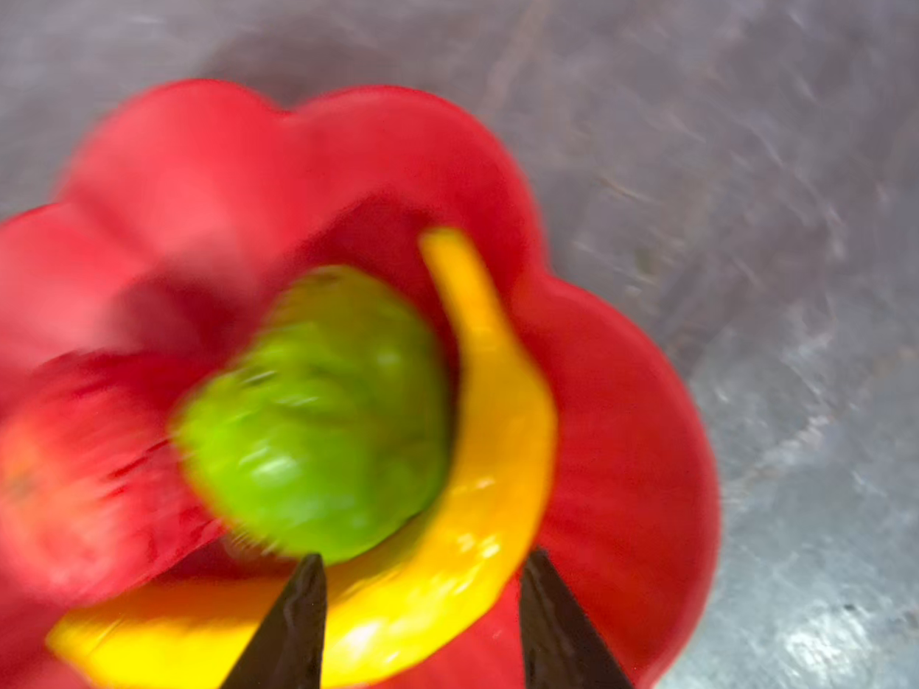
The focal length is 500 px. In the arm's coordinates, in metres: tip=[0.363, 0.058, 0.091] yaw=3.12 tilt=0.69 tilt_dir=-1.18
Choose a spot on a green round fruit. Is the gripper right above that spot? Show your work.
Green round fruit: pixel (320, 415)
Where the gripper would land: (453, 533)
Gap right in the image ≈ -0.025 m
Gap up in the image ≈ 0.028 m
Image right, in the arm's axes = (cos(yaw), sin(yaw)) = (cos(3.12), sin(3.12)) = (-1.000, 0.022)
Image up, in the arm's axes = (-sin(yaw), cos(yaw)) = (-0.022, -1.000)
Move = gap right × image right + gap up × image up = -0.025 × (-1.000, 0.022) + 0.028 × (-0.022, -1.000) = (0.024, -0.029) m
New position = tip + move = (0.363, 0.058) + (0.024, -0.029) = (0.387, 0.029) m
Length of the move = √(0.024² + (-0.029)²) = 0.038 m
Lined up (within 0.02 m)? 0.038 ≥ 0.02, so no
